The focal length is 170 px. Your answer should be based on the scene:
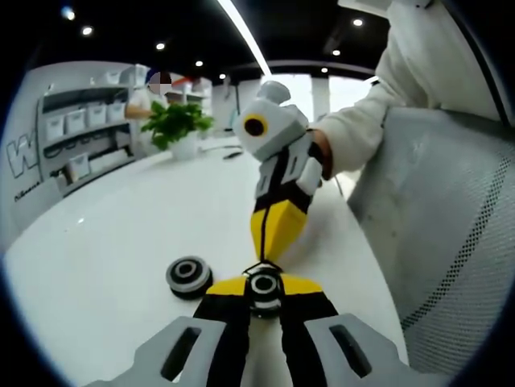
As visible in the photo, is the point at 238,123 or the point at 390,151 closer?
the point at 238,123

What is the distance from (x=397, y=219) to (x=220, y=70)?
215.84 inches

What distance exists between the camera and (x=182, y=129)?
0.65 metres

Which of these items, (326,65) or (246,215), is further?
(326,65)

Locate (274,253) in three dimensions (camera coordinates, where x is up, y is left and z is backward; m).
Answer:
(-0.043, -0.010, -0.127)

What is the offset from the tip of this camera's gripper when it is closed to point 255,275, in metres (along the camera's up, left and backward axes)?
(-0.004, 0.008, -0.010)

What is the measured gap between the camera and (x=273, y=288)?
0.11 meters

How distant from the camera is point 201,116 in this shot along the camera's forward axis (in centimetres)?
70.3

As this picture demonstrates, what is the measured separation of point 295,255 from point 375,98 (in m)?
0.30

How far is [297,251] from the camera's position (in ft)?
0.58

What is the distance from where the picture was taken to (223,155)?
2.332ft

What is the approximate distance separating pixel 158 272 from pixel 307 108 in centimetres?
542.3

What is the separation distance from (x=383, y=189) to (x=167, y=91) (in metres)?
3.40

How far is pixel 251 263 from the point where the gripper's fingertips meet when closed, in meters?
0.05

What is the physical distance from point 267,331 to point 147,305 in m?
0.11

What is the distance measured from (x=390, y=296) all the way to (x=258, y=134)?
21.6 cm

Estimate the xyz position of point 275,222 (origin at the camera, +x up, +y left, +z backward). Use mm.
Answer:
(-20, -11, -131)

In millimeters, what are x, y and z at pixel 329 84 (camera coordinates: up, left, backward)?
(3470, -2097, -4122)

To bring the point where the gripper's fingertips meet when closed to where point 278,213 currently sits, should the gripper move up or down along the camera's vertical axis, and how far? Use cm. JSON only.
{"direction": "up", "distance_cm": 4.6}

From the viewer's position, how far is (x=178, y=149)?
717 mm

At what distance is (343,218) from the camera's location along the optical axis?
0.754ft

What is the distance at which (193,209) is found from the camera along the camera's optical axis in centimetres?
27.4

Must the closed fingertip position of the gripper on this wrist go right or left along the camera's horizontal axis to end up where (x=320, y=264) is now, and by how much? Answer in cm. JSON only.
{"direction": "right", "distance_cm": 5.6}

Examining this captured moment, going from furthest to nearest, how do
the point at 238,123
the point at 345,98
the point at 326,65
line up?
the point at 345,98, the point at 326,65, the point at 238,123

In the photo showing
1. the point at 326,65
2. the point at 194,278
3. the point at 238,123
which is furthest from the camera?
the point at 326,65

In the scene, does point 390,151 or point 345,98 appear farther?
point 345,98

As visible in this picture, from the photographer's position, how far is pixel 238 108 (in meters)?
2.00
